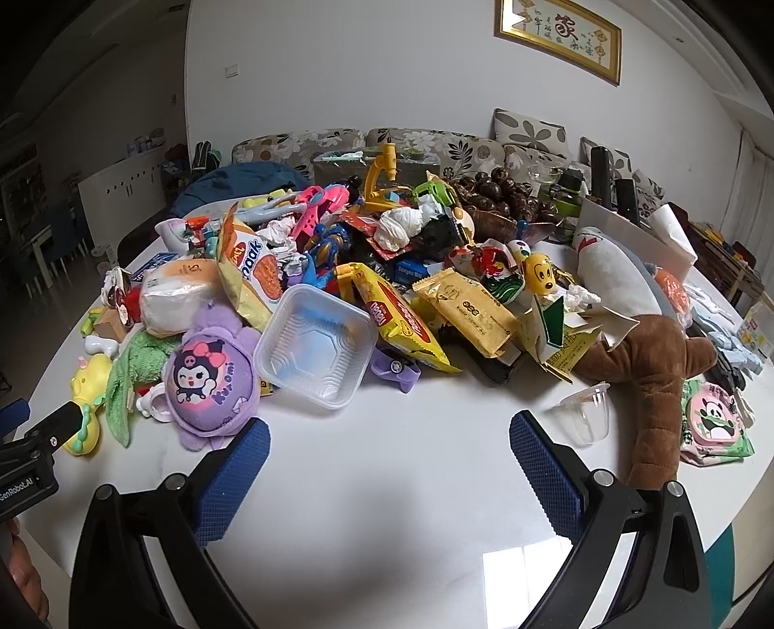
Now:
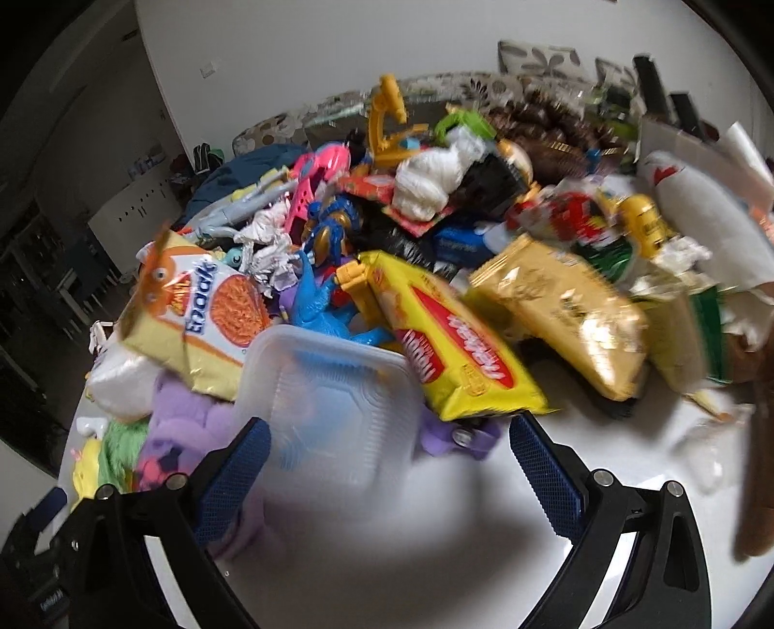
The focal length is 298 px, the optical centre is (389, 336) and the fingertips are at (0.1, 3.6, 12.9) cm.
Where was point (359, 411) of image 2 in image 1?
[334, 351]
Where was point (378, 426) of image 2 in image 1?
[344, 362]
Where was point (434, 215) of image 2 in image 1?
[399, 249]
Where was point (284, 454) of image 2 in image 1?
[281, 368]
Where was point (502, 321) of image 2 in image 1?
[429, 316]
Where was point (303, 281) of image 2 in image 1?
[307, 272]
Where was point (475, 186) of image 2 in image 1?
[428, 235]
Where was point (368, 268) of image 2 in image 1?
[354, 270]
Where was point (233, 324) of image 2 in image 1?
[265, 283]
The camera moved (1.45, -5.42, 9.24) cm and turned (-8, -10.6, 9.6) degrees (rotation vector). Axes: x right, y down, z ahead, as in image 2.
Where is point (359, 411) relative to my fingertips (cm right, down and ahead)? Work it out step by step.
In image 1: (334, 351)
Lens distortion: small
With the camera's turn undone = (334, 351) rotated by (8, 10.6, -9.6) degrees = (389, 314)
Shift in y = 314 - 411 = -97 px
Pixels from centre = 314 - 336 = -22 px
Depth = (focal length * move down - pixels from centre * move ahead) / shift = (298 * (-5.42) - (-22) * 9.24) / (-97) = (-1615.16 - (-203.28)) / (-97) = -1411.88 / (-97) = 14.6 cm
Right of the camera = (x - centre x) * depth / focal length = (359 - 389) * 14.6 / 298 = -1.5 cm
Down from the camera = (y - centre y) * depth / focal length = (411 - 336) * 14.6 / 298 = 3.7 cm
From the fingertips = (right, down, depth) - fingertips = (-1.5, 3.7, 14.6) - (0.1, 3.6, 12.9) = (-1.6, 0.1, 1.7) cm
If I closed now, would that point be between the fingertips? no
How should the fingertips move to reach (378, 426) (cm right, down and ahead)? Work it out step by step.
In image 1: (344, 362)
Lens distortion: small
With the camera's turn undone = (344, 362) rotated by (8, 10.6, -9.6) degrees = (401, 323)
Shift in y = 323 - 426 = -103 px
Pixels from centre = 323 - 336 = -13 px
Depth = (focal length * move down - pixels from centre * move ahead) / shift = (298 * (-5.42) - (-13) * 9.24) / (-103) = (-1615.16 - (-120.12)) / (-103) = -1495.04 / (-103) = 14.5 cm
Right of the camera = (x - centre x) * depth / focal length = (378 - 389) * 14.5 / 298 = -0.5 cm
Down from the camera = (y - centre y) * depth / focal length = (426 - 336) * 14.5 / 298 = 4.4 cm
From the fingertips = (right, down, depth) - fingertips = (-0.5, 4.4, 14.5) - (0.1, 3.6, 12.9) = (-0.6, 0.8, 1.6) cm
If I closed now, would that point be between the fingertips? maybe
